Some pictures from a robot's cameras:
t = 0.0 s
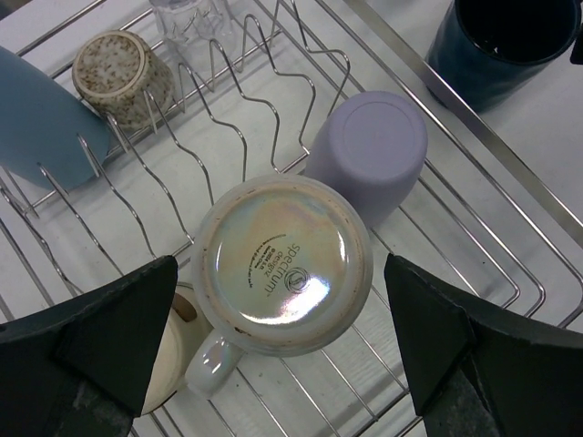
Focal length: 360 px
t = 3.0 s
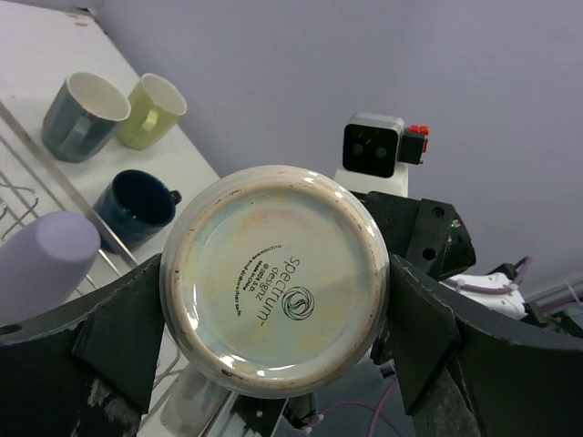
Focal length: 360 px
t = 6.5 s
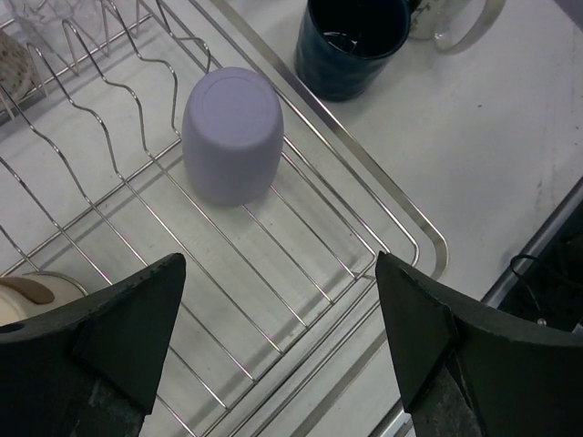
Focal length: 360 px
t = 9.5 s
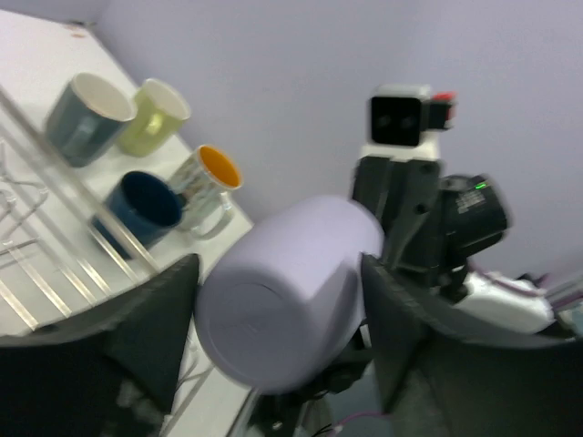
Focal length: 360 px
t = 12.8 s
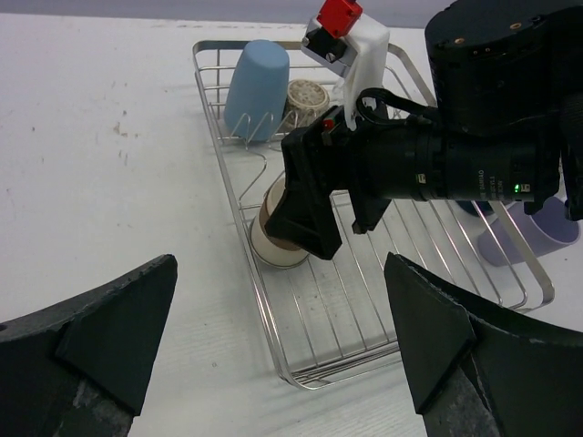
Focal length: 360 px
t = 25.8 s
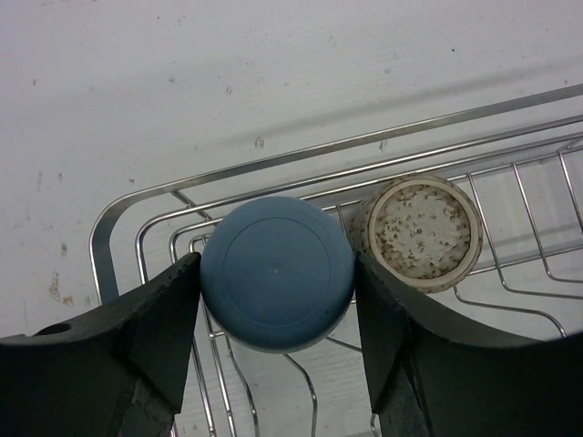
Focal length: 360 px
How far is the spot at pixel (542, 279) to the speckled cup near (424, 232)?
Approximately 12.8 centimetres.

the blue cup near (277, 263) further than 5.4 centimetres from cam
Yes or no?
Yes.

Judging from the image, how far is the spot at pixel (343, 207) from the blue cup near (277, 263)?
Approximately 14.2 centimetres.

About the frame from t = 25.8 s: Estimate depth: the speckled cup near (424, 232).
Approximately 19.3 centimetres.

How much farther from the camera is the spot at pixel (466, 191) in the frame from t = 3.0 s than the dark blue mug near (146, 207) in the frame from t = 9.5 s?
18.4 centimetres.

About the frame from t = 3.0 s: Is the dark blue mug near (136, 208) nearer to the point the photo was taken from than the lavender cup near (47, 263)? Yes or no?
No.

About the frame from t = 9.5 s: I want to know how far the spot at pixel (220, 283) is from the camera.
Approximately 13.2 centimetres.

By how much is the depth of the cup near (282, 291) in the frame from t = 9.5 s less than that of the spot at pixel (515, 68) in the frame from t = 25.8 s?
13.6 centimetres.

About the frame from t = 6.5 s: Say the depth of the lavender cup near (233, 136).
Approximately 20.1 centimetres.

